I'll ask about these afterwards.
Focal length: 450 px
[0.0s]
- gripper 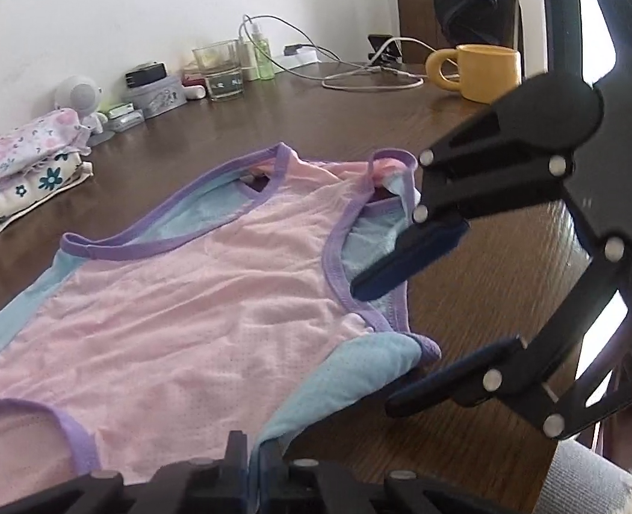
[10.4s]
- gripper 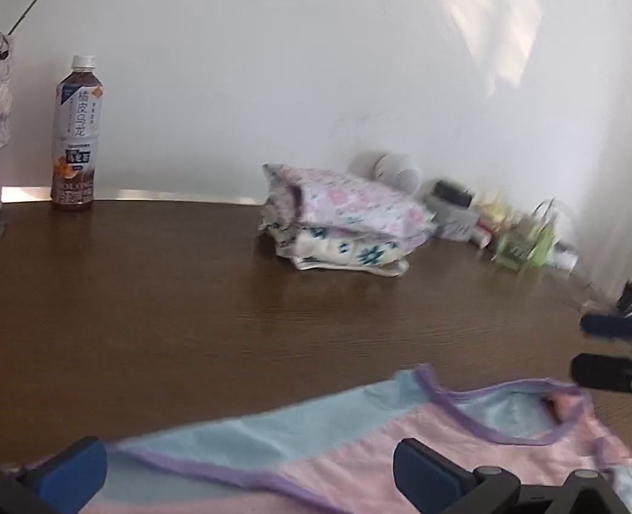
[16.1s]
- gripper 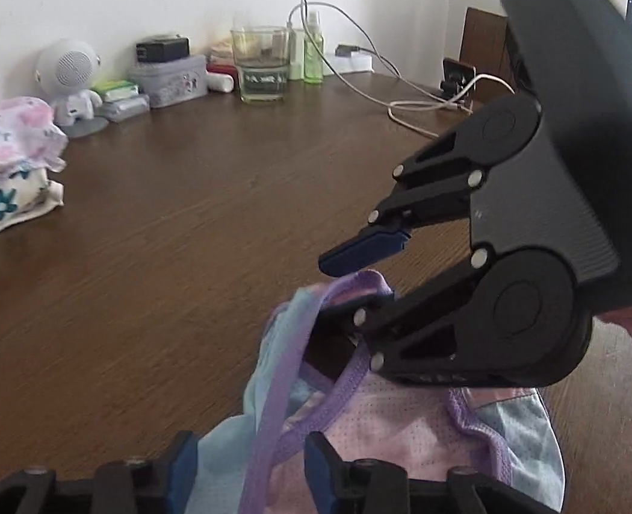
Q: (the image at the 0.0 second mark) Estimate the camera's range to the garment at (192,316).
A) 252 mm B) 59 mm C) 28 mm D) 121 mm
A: A)
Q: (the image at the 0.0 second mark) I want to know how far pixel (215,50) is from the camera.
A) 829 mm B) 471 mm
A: A)
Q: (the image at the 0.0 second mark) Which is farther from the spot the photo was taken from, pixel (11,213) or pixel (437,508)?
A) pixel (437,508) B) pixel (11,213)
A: B)
